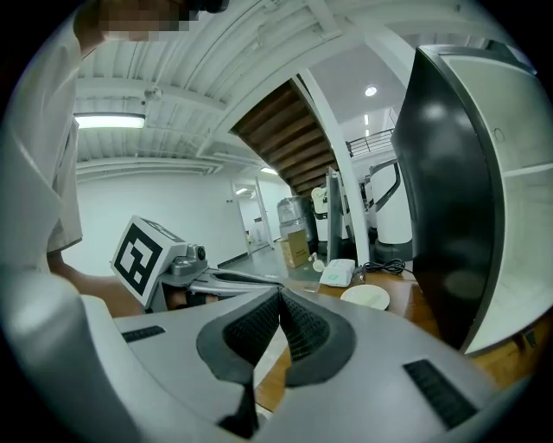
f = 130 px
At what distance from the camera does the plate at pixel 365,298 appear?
39 cm.
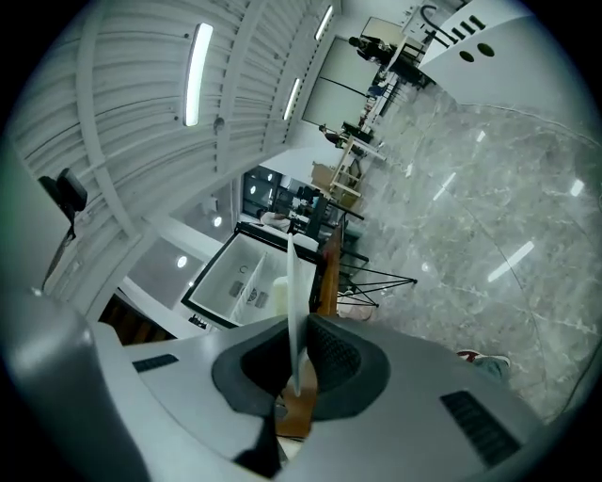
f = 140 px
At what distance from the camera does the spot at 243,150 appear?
350 cm.
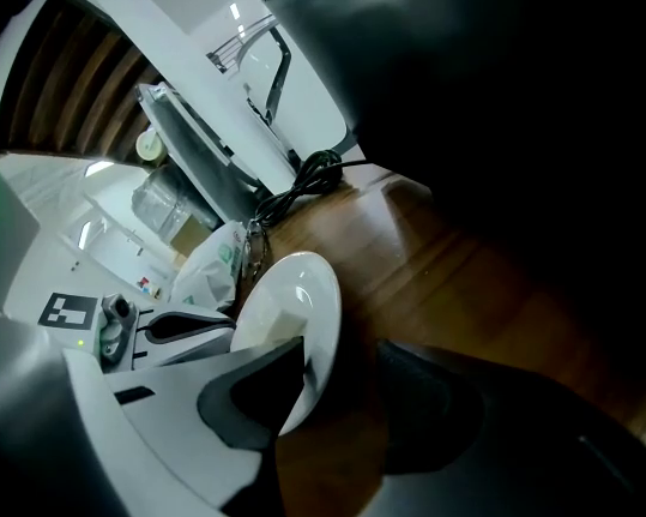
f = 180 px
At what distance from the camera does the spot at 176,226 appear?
178 cm.
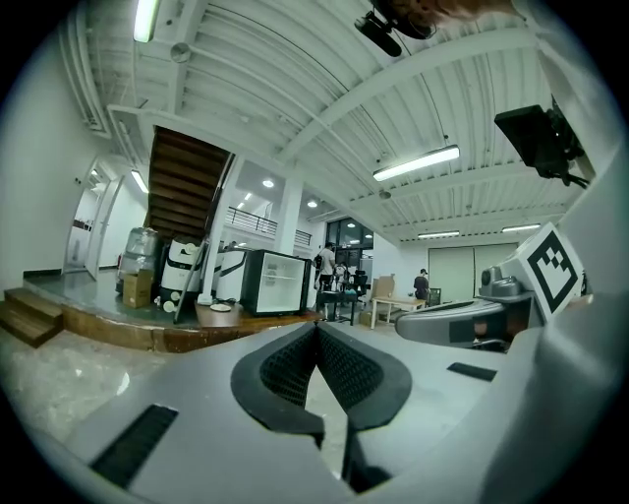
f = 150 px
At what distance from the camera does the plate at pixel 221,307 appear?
117 cm.
